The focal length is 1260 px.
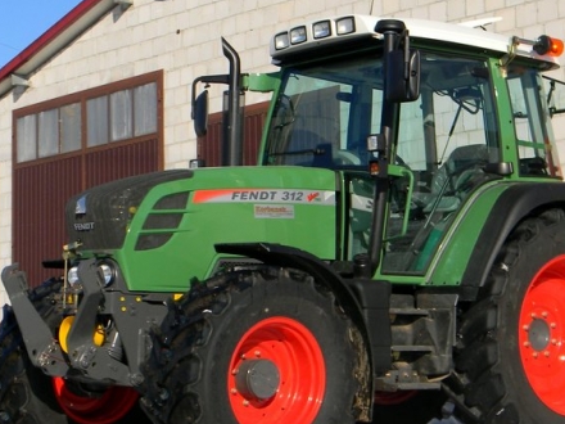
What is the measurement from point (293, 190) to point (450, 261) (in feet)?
3.19

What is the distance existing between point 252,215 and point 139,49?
12183 millimetres

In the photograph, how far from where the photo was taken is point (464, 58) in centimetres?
765

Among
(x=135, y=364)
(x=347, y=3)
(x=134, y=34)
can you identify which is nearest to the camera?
(x=135, y=364)

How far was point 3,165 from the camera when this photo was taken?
21.2 meters

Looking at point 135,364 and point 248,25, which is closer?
point 135,364

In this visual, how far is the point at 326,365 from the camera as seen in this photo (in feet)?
20.7

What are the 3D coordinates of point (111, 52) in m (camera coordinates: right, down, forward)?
(-2.60, -2.42, 19.13)

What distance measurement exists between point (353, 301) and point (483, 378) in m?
0.99

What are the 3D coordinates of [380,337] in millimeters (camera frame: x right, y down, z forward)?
(520, 663, 6659)

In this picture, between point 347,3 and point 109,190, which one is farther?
point 347,3

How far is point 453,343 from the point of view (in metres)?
7.06

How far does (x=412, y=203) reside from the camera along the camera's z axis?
724 cm

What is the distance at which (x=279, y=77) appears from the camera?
312 inches

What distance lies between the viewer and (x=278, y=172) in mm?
7002

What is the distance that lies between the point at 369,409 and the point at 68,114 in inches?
560

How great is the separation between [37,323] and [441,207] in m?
2.38

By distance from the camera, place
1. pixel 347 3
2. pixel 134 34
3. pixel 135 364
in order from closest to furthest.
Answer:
1. pixel 135 364
2. pixel 347 3
3. pixel 134 34

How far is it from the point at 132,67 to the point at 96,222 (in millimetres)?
12093

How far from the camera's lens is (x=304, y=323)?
6.25 m

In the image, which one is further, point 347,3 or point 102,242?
point 347,3

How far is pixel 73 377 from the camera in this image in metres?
6.57

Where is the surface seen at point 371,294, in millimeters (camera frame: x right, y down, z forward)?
(475, 441, 6692)
